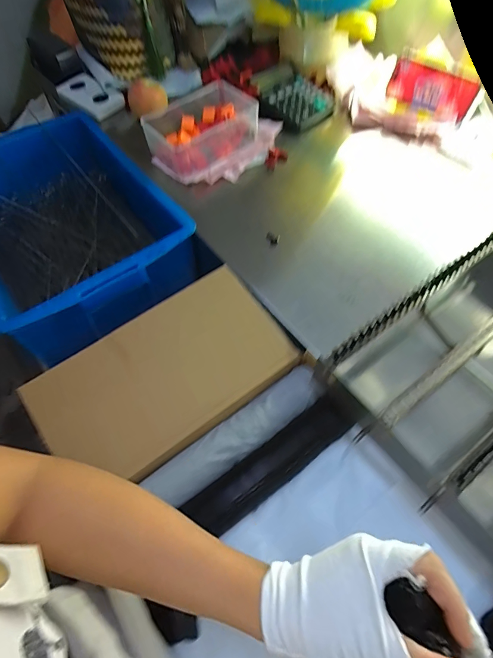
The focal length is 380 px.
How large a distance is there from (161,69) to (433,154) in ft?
1.994

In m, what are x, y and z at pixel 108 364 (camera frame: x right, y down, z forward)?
(-0.174, 0.045, 0.480)

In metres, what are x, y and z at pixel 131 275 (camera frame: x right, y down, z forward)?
(-0.162, -0.075, 0.540)

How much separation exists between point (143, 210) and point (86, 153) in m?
0.175

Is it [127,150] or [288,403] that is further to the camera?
[127,150]

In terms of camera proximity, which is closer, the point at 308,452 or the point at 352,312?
the point at 308,452

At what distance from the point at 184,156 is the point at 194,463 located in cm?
46.9

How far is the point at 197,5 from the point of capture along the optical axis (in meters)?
0.821

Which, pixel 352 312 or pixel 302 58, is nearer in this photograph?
pixel 352 312

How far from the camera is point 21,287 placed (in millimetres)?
677

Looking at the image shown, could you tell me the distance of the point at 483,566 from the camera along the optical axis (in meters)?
0.378

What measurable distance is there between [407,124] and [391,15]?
373 mm

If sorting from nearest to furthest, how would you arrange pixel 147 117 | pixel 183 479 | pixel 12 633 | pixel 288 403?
1. pixel 12 633
2. pixel 183 479
3. pixel 288 403
4. pixel 147 117

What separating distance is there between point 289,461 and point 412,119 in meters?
0.653

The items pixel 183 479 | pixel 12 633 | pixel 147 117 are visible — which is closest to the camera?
pixel 12 633

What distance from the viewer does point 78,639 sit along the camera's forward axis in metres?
0.295

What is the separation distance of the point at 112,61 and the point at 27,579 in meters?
0.943

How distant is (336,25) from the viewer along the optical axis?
0.761 m

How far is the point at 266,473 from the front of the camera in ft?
1.404

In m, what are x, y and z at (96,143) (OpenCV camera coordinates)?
(-0.285, -0.351, 0.727)

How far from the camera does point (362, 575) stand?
0.767ft

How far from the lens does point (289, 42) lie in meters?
0.812

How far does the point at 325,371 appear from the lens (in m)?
0.407
